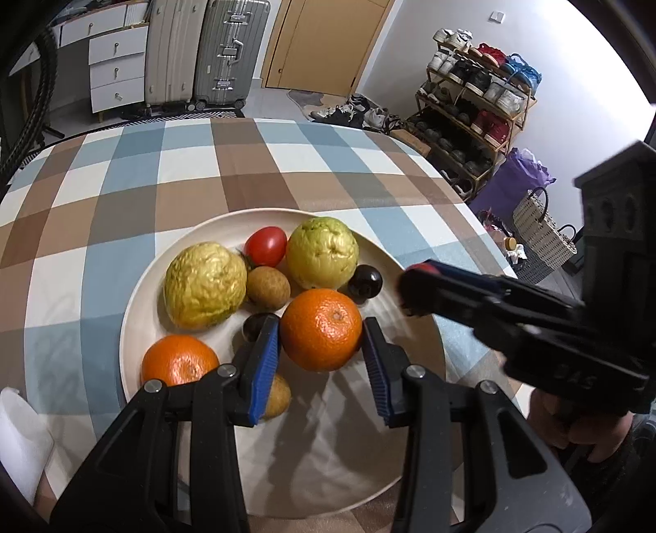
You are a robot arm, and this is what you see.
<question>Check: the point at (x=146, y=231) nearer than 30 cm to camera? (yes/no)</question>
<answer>Yes.</answer>
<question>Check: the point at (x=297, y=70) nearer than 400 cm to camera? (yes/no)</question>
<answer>Yes.</answer>
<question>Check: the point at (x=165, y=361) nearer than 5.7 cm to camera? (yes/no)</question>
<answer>No.</answer>
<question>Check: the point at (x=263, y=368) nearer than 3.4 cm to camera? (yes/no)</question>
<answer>No.</answer>
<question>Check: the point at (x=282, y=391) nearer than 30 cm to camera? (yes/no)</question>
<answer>Yes.</answer>
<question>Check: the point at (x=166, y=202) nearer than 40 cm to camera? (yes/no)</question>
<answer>Yes.</answer>
